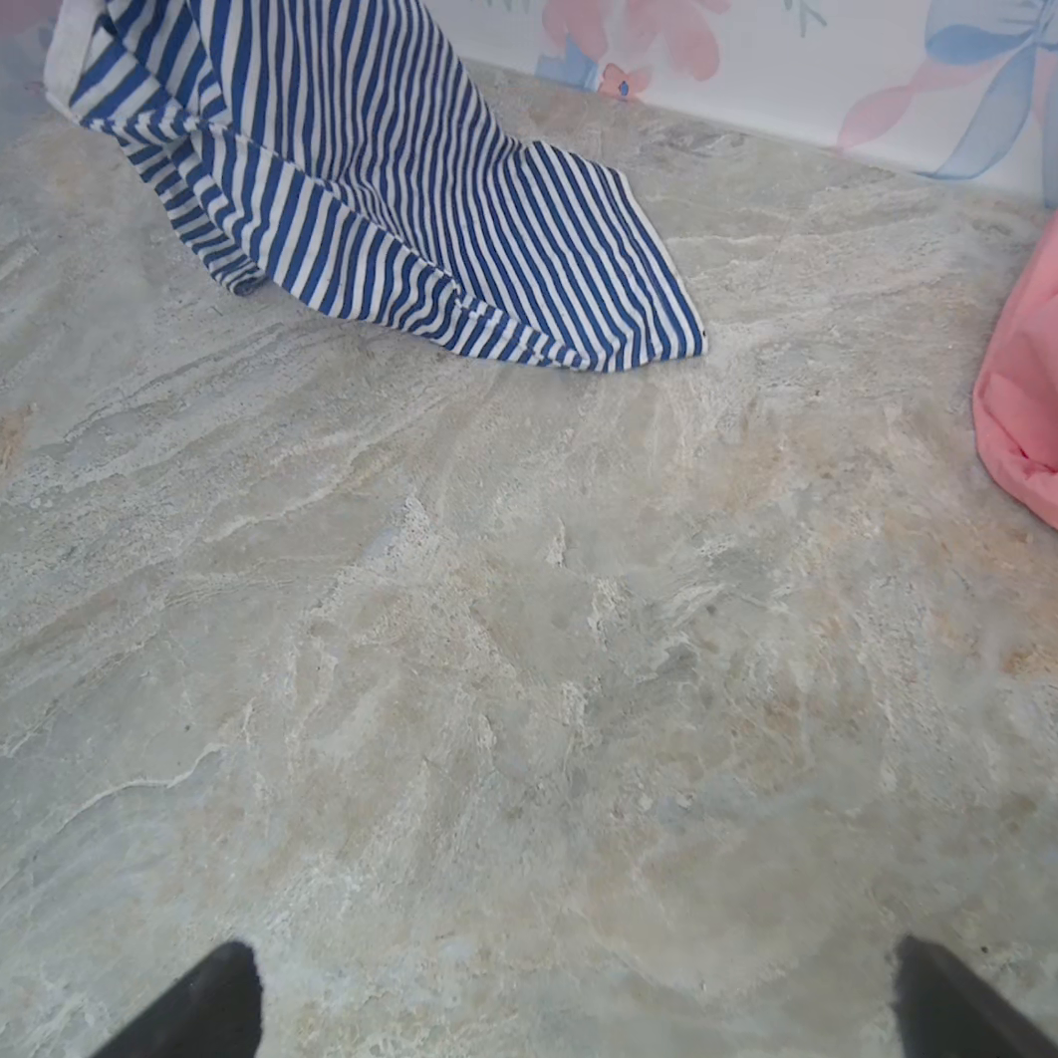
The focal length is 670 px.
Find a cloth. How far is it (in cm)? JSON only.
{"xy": [398, 207], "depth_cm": 37.3}
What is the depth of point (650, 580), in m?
0.322
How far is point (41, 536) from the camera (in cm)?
34.9
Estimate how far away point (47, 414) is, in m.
0.381
